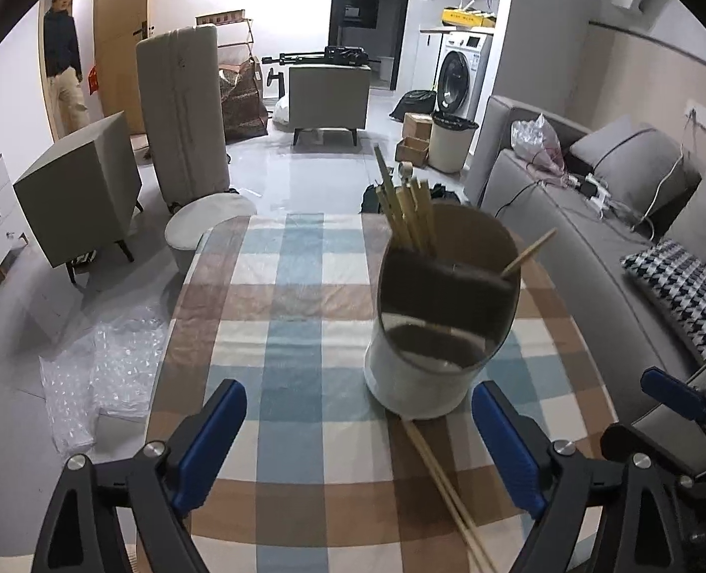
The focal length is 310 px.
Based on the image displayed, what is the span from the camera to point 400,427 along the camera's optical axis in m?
0.284

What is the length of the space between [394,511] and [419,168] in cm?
156.2

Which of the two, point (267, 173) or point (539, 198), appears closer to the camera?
point (539, 198)

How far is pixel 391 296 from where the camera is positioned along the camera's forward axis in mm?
236

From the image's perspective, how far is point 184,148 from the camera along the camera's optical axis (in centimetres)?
92.4

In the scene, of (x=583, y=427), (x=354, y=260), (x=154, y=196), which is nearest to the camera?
(x=583, y=427)

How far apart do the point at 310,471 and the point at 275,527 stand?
65mm

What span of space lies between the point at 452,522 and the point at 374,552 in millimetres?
78

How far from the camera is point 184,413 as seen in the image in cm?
26.9

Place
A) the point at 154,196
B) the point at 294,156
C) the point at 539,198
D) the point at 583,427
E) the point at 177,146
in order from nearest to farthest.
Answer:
the point at 583,427 < the point at 539,198 < the point at 177,146 < the point at 154,196 < the point at 294,156

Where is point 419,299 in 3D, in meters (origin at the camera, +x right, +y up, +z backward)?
(0.053, -0.010, -0.243)

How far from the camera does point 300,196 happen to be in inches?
49.31

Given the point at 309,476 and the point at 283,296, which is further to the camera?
the point at 283,296

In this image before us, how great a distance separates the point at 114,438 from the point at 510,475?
2.644ft

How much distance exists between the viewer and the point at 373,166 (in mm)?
1493

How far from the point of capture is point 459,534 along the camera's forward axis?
0.204 meters

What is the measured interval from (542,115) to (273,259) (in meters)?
1.088

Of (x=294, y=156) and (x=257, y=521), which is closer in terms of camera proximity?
(x=257, y=521)

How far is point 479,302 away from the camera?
0.240 metres

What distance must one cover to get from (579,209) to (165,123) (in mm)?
1342

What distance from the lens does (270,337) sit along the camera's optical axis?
1.138 ft

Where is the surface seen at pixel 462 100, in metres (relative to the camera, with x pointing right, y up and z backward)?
(0.651, 1.135, -1.540)

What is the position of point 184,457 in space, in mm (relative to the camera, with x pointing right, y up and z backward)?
(-45, -45, -64)
